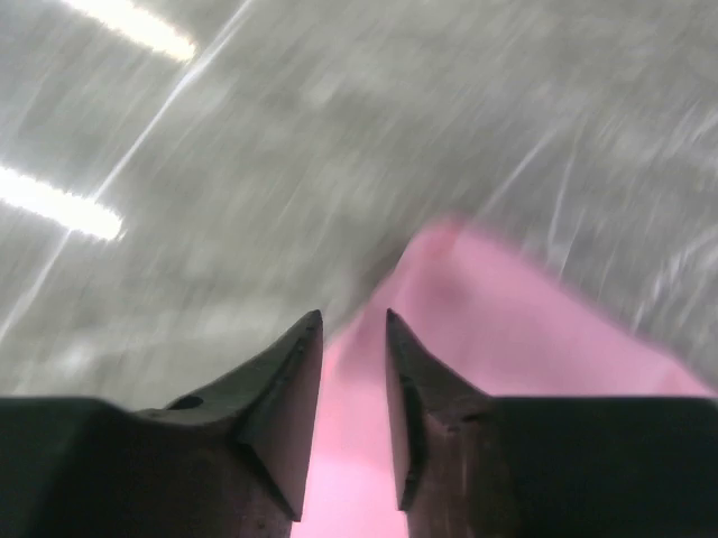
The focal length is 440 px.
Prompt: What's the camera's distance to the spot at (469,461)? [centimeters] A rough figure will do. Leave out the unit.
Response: 4

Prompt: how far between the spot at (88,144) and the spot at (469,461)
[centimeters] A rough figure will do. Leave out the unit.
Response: 17

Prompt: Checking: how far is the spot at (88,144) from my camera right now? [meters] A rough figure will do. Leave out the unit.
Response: 0.15

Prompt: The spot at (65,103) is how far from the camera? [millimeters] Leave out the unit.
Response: 145

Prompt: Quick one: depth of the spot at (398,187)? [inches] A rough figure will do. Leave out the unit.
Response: 7

